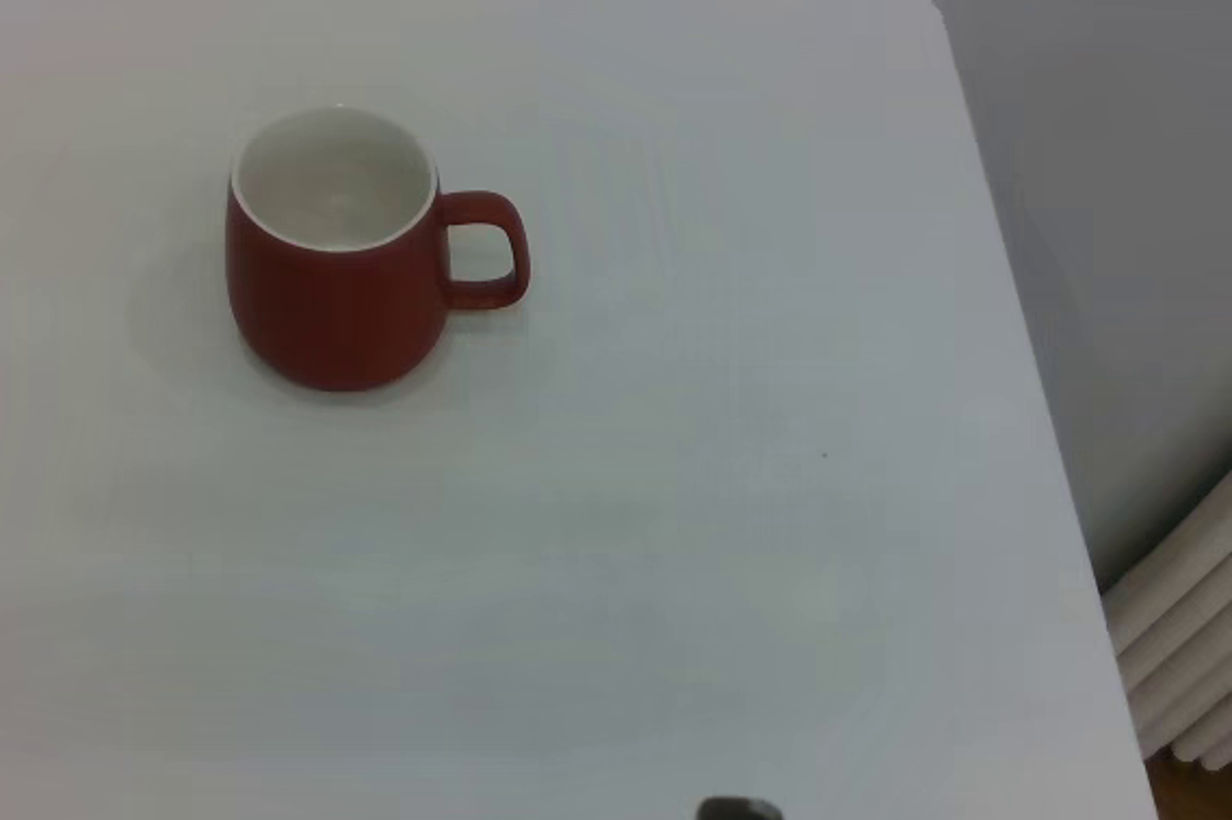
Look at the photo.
Question: Confirm or deny: the red cup @ (x=338, y=256) is wider than 6 cm. Yes or no?
Answer: Yes.

Question: Camera-to-red cup @ (x=338, y=256) range? Report lengths in cm. Number only.
Answer: 48.3

